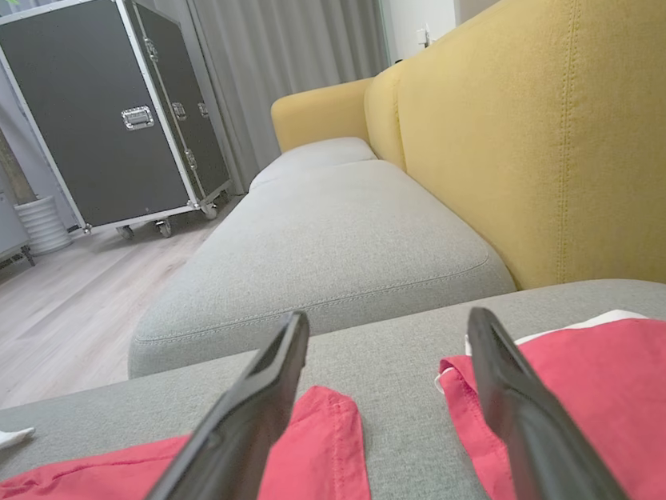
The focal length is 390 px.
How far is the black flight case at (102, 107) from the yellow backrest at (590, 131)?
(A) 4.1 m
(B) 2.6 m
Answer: B
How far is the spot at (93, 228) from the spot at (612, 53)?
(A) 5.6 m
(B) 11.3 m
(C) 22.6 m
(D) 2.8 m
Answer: D
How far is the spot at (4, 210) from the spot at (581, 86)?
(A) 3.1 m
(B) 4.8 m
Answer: A
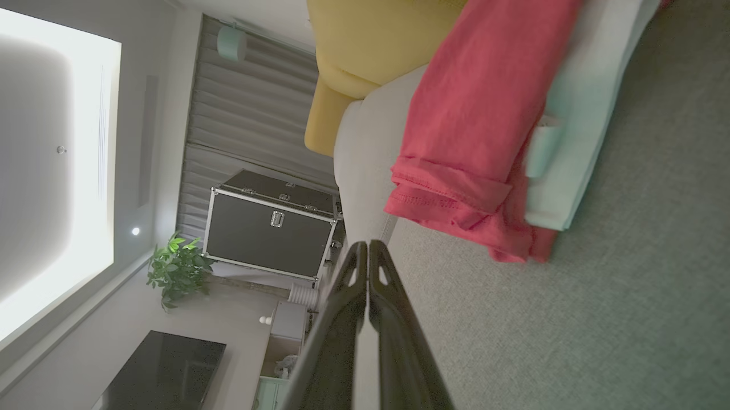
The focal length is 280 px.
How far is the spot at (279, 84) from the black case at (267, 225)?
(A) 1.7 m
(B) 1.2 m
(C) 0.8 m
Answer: A
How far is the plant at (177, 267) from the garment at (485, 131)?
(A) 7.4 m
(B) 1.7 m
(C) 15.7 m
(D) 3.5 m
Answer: D
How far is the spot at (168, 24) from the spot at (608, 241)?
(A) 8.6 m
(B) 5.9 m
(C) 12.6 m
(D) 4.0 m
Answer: D
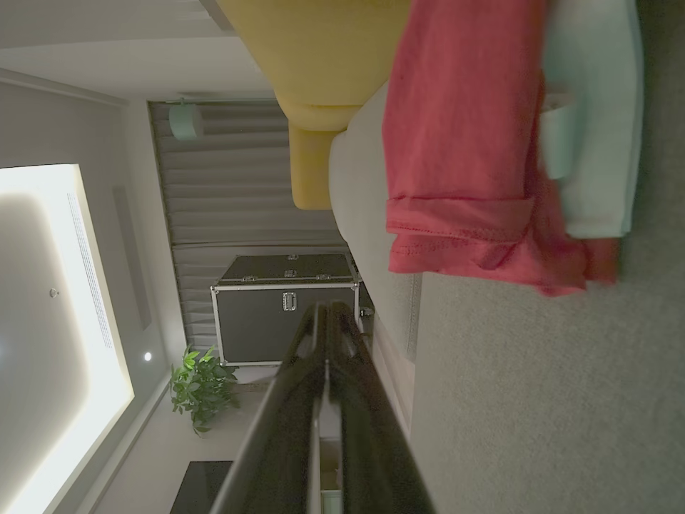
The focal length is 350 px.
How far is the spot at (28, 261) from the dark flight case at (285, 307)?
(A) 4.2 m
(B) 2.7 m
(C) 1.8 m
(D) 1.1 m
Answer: C
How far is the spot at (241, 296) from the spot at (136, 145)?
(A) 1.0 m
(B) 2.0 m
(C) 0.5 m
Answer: B
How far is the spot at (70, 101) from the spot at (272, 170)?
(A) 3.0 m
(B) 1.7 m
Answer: B
